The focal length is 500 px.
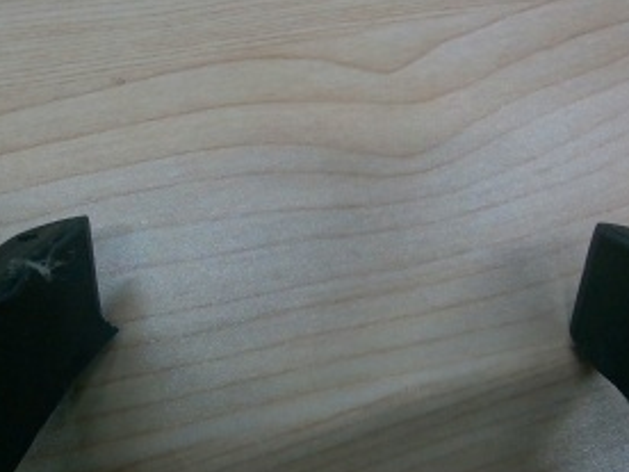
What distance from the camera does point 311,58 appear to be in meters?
0.126

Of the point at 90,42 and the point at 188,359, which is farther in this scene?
the point at 90,42

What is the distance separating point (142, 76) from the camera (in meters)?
0.121

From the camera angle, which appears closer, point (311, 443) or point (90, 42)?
point (311, 443)

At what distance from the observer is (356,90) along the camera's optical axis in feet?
0.401

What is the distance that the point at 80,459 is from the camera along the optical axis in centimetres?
8.7

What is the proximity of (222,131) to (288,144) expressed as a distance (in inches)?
0.63

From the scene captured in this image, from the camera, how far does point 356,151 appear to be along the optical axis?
115 mm

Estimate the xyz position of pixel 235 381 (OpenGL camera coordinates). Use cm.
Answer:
(-1.5, -2.8, -9.3)

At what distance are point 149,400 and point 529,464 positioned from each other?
7.0cm

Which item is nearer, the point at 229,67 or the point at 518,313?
the point at 518,313

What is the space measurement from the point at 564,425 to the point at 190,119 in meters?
0.101

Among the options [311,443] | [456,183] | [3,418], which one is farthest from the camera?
[456,183]

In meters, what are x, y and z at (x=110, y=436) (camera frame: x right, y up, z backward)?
(-0.037, -0.036, -0.089)

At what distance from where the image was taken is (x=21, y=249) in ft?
0.234

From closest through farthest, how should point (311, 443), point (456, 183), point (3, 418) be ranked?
point (3, 418), point (311, 443), point (456, 183)

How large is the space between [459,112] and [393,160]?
0.022m

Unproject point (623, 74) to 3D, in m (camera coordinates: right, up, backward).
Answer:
(0.078, 0.041, -0.127)

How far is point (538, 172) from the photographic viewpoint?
0.115 meters

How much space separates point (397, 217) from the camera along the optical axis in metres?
0.109

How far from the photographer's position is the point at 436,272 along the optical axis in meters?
0.104

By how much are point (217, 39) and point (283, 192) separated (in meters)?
0.049
